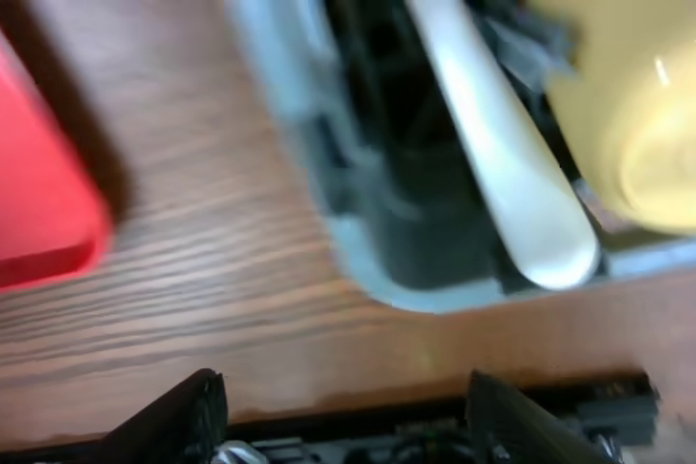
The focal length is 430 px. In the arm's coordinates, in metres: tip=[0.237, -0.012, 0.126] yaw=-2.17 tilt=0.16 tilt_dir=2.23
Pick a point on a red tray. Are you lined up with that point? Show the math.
Red tray: pixel (19, 222)
Where the gripper would land: (352, 285)
Error right in the image ≈ -0.203 m
Error up in the image ≈ -0.052 m, after correcting for the viewing angle (in raw pixels, the point is above the landing spot)
Image right, in the arm's axes = (cos(yaw), sin(yaw)) = (cos(-2.17), sin(-2.17)) = (-0.564, -0.826)
Image up, in the arm's axes = (-sin(yaw), cos(yaw)) = (0.826, -0.564)
Move = error right * image right + error up * image up = -0.203 * (-0.564, -0.826) + (-0.052) * (0.826, -0.564) = (0.072, 0.197) m
Goal = tip + move = (0.237, -0.012) + (0.072, 0.197) = (0.309, 0.185) m
Length of the move = sqrt(0.072^2 + 0.197^2) = 0.210 m
Lined up (within 0.02 m)? 0.210 >= 0.02, so no
